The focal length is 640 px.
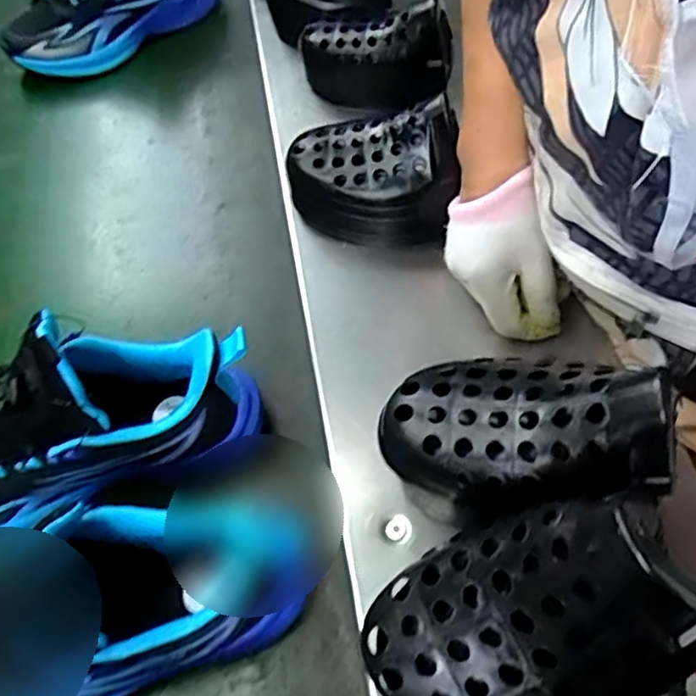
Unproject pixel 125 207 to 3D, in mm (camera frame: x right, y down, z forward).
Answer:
(-214, -135, 610)

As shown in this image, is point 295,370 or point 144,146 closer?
point 295,370

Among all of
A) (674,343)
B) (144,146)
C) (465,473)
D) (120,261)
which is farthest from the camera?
(144,146)

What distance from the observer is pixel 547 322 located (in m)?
0.461

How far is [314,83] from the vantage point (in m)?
0.624

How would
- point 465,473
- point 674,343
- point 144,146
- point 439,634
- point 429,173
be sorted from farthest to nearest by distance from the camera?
point 144,146 → point 429,173 → point 674,343 → point 465,473 → point 439,634

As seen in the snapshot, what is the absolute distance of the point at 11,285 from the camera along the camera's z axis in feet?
1.903

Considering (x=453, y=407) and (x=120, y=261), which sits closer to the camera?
(x=453, y=407)

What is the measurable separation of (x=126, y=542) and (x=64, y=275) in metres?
0.300

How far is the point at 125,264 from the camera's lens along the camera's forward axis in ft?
1.879

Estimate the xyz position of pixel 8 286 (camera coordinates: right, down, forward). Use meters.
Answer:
(-0.307, -0.056, 0.581)

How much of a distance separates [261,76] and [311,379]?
365mm

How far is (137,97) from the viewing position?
2.274ft

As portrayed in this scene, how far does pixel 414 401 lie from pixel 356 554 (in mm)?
156

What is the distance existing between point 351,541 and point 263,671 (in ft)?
0.301

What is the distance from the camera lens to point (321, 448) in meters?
0.456

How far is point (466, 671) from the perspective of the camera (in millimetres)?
249

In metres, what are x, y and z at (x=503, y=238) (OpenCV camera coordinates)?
(0.108, -0.076, 0.440)

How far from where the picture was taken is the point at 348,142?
498 millimetres

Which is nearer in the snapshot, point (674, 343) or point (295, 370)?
point (674, 343)

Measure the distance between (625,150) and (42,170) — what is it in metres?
0.594

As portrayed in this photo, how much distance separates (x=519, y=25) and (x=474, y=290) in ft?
0.677

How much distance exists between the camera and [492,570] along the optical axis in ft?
0.811
